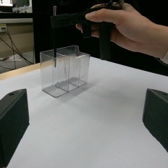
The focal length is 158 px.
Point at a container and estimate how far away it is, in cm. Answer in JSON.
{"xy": [65, 71], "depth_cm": 37.5}
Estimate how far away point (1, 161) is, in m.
0.066
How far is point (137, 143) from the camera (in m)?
0.272
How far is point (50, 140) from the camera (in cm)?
26.6
